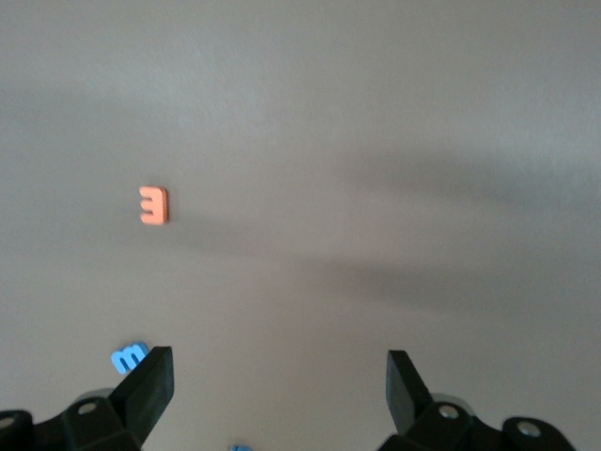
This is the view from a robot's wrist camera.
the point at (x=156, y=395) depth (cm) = 13.5
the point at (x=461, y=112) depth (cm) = 27.6
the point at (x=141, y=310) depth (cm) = 34.8
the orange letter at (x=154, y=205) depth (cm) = 31.1
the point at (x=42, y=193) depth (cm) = 32.7
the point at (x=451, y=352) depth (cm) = 32.7
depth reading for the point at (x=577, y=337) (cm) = 31.1
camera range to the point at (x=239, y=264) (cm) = 32.5
